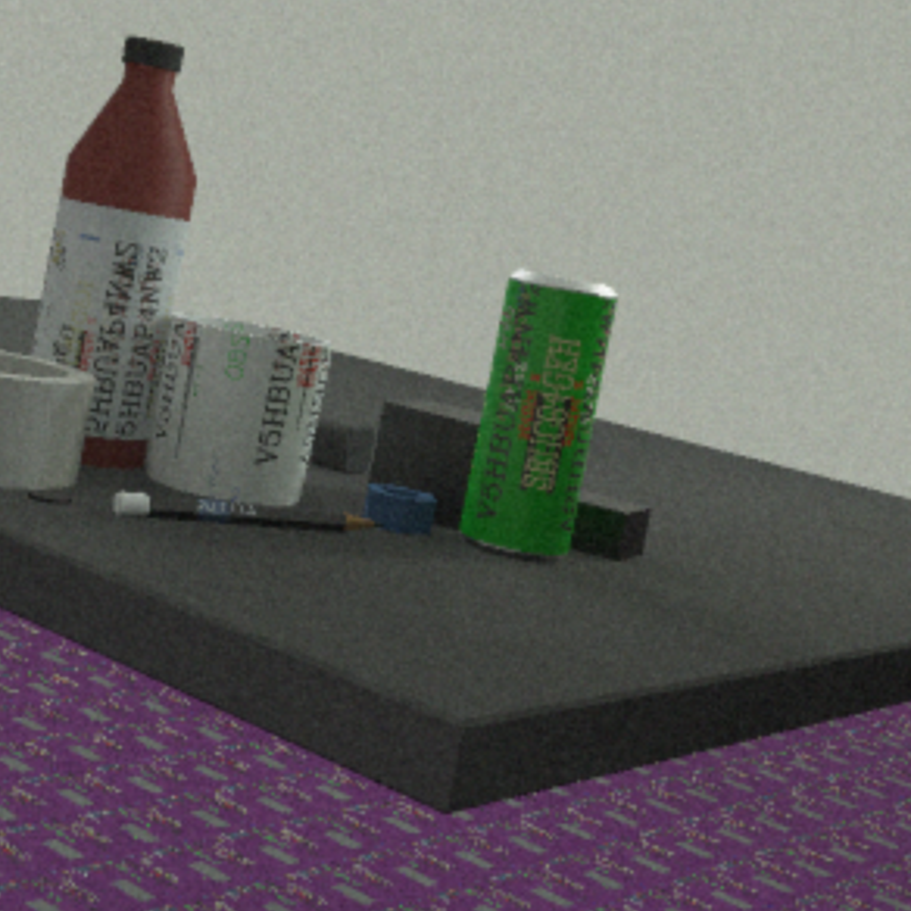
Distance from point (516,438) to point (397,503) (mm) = 65
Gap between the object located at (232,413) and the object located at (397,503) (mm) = 33
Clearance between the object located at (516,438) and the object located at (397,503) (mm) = 14
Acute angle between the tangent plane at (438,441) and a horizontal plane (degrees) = 90
